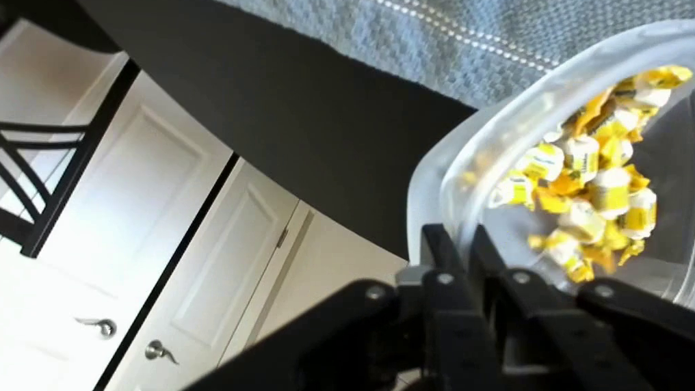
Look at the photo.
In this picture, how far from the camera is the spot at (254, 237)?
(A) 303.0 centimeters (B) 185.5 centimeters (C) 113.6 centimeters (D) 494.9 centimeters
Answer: B
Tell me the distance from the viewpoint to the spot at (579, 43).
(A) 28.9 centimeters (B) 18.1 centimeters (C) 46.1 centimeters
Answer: A
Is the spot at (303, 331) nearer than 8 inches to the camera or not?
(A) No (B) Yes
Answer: B
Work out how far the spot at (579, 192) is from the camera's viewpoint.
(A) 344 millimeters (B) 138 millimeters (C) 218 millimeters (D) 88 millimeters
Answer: C
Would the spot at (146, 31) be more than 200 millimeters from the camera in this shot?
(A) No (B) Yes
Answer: B
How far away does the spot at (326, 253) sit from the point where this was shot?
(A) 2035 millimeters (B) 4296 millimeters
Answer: A
